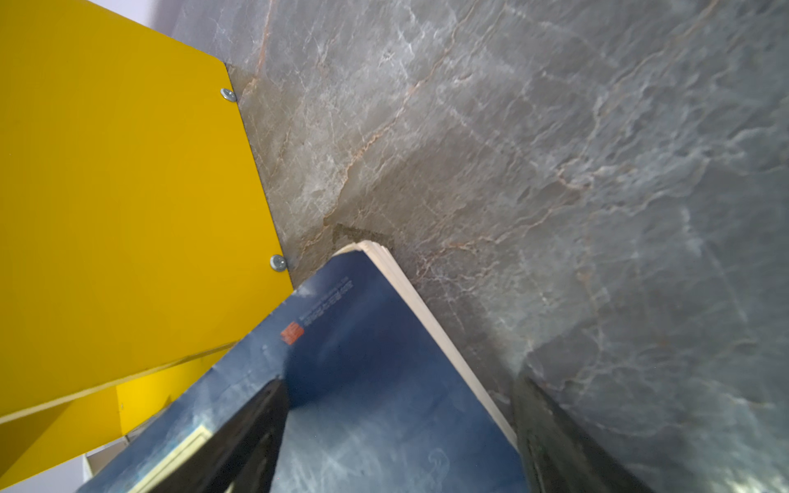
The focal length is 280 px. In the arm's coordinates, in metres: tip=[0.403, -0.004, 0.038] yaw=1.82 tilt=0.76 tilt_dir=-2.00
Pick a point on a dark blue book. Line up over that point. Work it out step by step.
Dark blue book: at (428, 415)
Spot straight below the gripper: (402, 391)
Offset right in the picture ≈ 0.007 m
Offset up in the picture ≈ -0.007 m
Picture right, in the arm's axes = (cos(yaw), sin(yaw)) = (cos(1.82), sin(1.82)) = (-0.247, 0.969)
Picture up, in the arm's axes = (-sin(yaw), cos(yaw)) = (-0.969, -0.247)
Move = offset right × picture right + offset up × picture up = 0.007 × (-0.247, 0.969) + (-0.007) × (-0.969, -0.247) = (0.005, 0.009) m
New position = tip + move = (0.403, -0.004) + (0.005, 0.009) = (0.408, 0.005) m
Distance to move = √(0.005² + 0.009²) = 0.010 m
Lined up before the move (within 0.02 m)? 0.010 < 0.02, so yes
